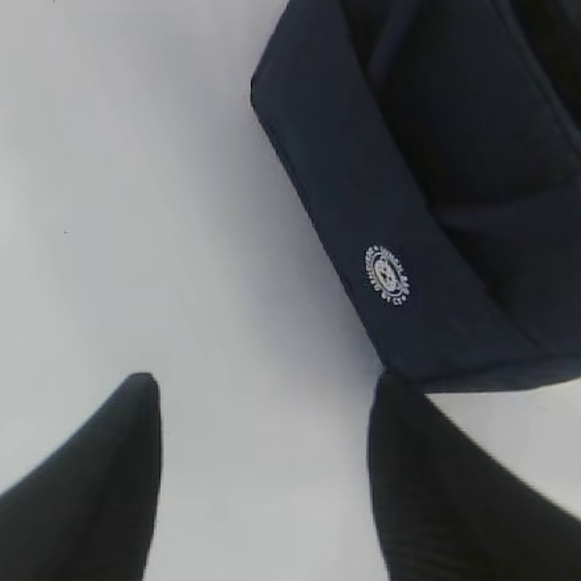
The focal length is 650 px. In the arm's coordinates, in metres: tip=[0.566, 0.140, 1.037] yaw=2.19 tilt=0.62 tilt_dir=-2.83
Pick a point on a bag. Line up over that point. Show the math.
Bag: pixel (467, 175)
Where the gripper would land: (163, 399)
Error right in the image: about 0.105 m
Error up in the image: about 0.090 m
Image right, in the arm's axes = (cos(yaw), sin(yaw)) = (cos(2.19), sin(2.19)) = (-0.580, 0.814)
Image up, in the arm's axes = (-sin(yaw), cos(yaw)) = (-0.814, -0.580)
Move = error right * image right + error up * image up = 0.105 * (-0.580, 0.814) + 0.090 * (-0.814, -0.580) = (-0.134, 0.033) m
New position = tip + move = (0.566, 0.140) + (-0.134, 0.033) = (0.432, 0.173) m
Distance to move = sqrt((-0.134)^2 + 0.033^2) = 0.138 m
Lined up before the move (within 0.02 m)? 0.138 >= 0.02, so no
